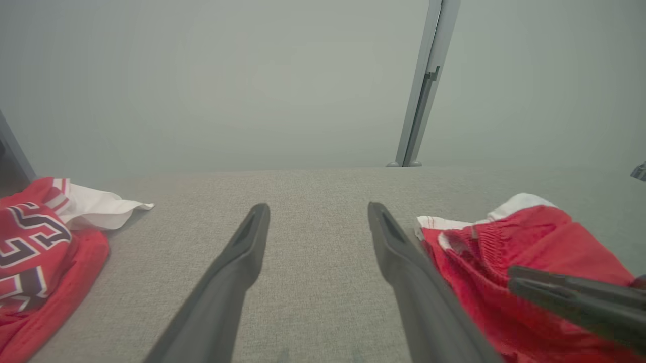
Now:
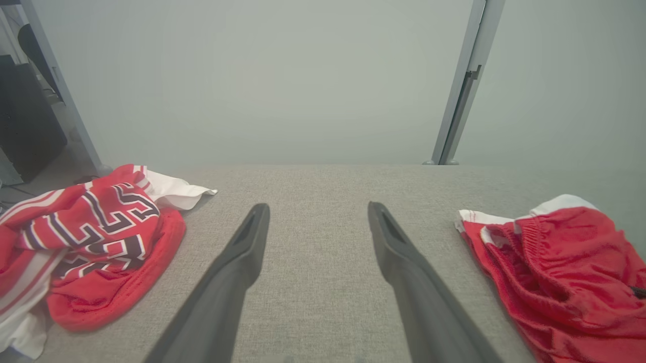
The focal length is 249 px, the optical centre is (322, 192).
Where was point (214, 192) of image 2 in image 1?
[150, 207]
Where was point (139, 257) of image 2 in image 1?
[39, 294]
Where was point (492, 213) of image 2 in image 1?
[452, 217]
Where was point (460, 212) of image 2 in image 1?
[418, 218]
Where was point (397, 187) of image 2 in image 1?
[356, 193]
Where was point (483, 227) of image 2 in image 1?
[441, 233]
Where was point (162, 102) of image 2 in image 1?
[101, 105]
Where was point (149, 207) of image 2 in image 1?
[58, 231]
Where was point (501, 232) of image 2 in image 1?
[460, 238]
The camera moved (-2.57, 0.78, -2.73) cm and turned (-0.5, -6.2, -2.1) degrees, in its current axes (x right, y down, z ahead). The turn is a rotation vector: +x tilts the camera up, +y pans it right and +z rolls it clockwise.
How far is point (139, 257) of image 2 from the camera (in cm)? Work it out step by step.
In image 1: (39, 294)
Lens distortion: too large to triangulate
Estimated depth ≈ 21.4 cm
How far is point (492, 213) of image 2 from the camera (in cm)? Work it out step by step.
In image 1: (452, 217)
Lens distortion: small
Corrected for the turn = (452, 217) rotated by (0.5, 6.2, 2.1) degrees = (487, 222)
Parallax in y = 222 − 213 = 9 px, too small to triangulate
Estimated depth ≈ 30.4 cm
